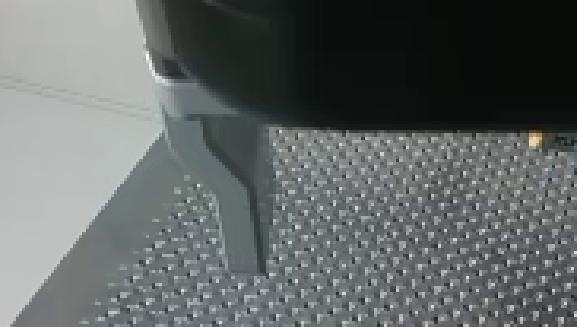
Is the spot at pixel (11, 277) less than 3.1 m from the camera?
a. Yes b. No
a
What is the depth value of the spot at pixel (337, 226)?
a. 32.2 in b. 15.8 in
a
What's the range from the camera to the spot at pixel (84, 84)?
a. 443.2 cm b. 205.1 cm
b
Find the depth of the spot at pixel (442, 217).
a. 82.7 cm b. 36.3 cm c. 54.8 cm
a
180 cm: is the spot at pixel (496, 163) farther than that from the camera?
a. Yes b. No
b
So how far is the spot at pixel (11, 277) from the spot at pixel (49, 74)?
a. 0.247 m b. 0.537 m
b
